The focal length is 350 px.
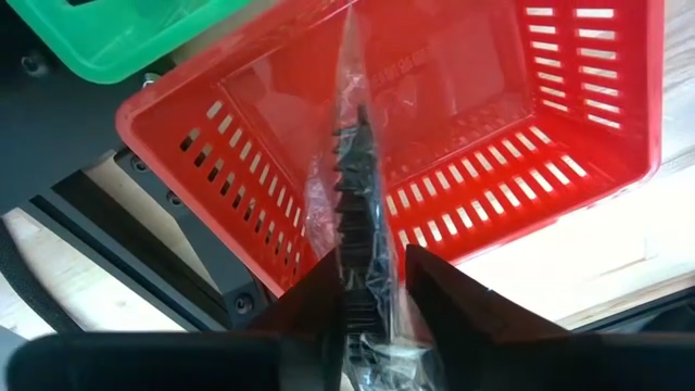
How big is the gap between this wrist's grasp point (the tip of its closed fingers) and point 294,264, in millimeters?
63

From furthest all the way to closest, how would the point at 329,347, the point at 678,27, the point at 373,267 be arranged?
the point at 678,27
the point at 373,267
the point at 329,347

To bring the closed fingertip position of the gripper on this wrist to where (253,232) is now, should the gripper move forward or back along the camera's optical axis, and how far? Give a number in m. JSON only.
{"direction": "forward", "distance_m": 0.031}

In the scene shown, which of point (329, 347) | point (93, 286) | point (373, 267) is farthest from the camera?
point (93, 286)

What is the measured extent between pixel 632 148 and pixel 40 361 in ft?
0.547

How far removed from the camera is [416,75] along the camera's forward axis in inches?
6.20

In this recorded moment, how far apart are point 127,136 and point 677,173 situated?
0.277 metres

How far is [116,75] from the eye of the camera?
3.66 inches

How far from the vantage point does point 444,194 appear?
16.7cm

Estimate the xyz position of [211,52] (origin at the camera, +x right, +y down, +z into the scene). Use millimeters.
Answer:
(-37, -39, 92)

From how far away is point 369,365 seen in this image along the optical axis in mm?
88

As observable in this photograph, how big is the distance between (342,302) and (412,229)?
0.298ft

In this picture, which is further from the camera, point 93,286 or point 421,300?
point 93,286

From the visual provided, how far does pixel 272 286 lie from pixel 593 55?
14.6 cm

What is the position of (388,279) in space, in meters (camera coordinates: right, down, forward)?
(0.009, 0.020, 0.087)

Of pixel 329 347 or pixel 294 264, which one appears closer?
pixel 329 347

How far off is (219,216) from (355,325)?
0.067 metres

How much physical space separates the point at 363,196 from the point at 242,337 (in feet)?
0.174

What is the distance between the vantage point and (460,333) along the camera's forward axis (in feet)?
0.217

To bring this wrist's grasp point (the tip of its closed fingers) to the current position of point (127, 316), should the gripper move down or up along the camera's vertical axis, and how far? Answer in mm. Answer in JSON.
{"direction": "down", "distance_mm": 58}

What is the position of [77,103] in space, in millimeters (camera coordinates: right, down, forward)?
(-100, -35, 128)

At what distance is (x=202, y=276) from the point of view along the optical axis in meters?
0.206

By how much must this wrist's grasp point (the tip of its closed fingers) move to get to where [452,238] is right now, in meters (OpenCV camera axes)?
(0.034, -0.002, 0.041)

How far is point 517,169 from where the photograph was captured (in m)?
0.157

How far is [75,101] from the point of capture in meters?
0.128

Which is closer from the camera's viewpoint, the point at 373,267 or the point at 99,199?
the point at 373,267

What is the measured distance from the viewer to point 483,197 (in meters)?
0.157
